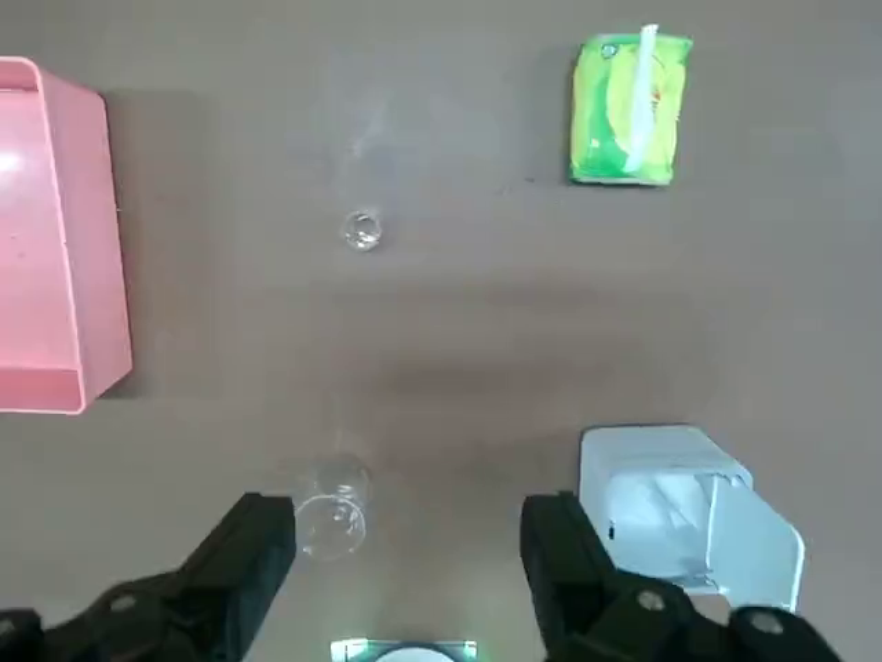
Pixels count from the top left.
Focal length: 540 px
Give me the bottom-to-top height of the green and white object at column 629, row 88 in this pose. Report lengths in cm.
7 cm
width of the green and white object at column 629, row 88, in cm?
10 cm
